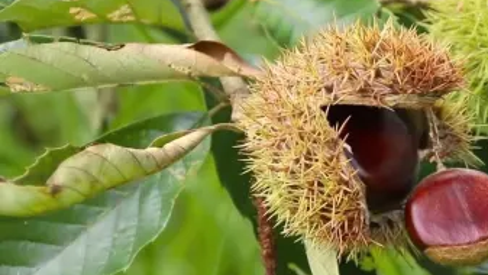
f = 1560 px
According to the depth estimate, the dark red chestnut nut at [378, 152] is 392 mm from the camera.
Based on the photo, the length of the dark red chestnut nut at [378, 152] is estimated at 27 mm.
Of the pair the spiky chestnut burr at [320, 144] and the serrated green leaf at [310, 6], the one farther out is the serrated green leaf.
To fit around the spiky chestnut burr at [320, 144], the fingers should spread 58 mm.
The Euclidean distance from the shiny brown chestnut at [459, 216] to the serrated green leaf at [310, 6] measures 91 mm.
